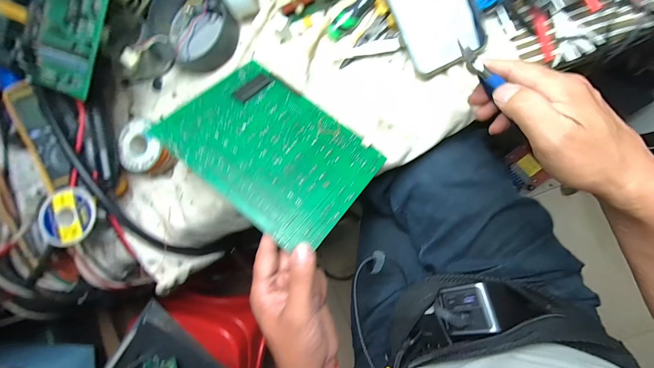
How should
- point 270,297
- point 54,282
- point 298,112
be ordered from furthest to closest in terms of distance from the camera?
point 54,282 → point 298,112 → point 270,297

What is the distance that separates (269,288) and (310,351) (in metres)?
0.066

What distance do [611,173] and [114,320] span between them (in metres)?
0.852

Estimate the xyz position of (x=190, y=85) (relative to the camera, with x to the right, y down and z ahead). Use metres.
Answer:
(-0.190, -0.137, 0.392)

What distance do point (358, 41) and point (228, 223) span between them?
298 millimetres

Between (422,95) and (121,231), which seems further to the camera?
(121,231)

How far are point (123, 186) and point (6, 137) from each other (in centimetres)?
19.9

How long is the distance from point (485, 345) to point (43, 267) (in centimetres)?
56.9

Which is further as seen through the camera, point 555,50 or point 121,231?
point 121,231

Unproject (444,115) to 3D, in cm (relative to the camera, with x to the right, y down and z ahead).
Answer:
(13.9, -8.1, 33.2)

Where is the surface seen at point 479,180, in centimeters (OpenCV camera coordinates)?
(19.1, -0.4, 35.1)

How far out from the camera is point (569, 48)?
0.316 meters

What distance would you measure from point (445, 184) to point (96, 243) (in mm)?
483

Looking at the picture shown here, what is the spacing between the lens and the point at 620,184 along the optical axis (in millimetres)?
204

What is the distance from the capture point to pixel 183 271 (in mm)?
390

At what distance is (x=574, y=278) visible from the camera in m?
0.374

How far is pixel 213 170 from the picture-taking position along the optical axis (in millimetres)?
294

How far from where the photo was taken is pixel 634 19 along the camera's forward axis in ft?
1.000

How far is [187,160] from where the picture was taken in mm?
290

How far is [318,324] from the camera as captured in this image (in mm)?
261

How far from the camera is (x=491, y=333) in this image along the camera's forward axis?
27.1 cm

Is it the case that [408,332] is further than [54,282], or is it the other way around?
[54,282]

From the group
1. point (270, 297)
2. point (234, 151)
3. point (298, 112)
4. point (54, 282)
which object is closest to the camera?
point (270, 297)
